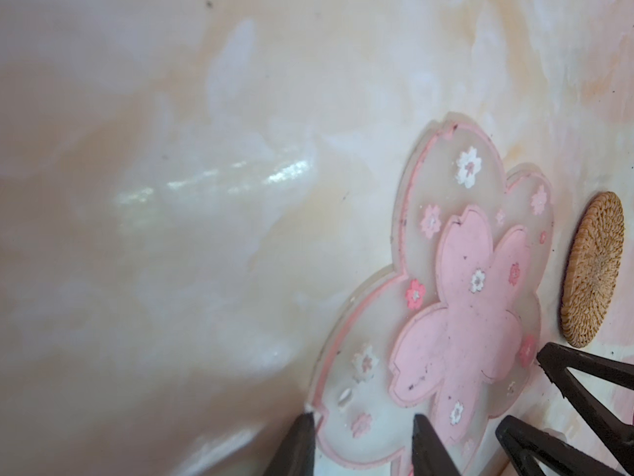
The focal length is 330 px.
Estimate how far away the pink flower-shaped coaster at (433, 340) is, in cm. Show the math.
Actual span: about 12.6 cm
Edge pixels: (380, 464), (514, 168)
Apparent span = sqrt((514 - 380)^2 + (464 - 168)^2) = 325 px
Depth = focal length * actual span / apparent span = 330 * 12.6 / 325 = 12.8 cm
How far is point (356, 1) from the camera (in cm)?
8.4
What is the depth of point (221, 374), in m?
0.077
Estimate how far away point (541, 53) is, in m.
0.147
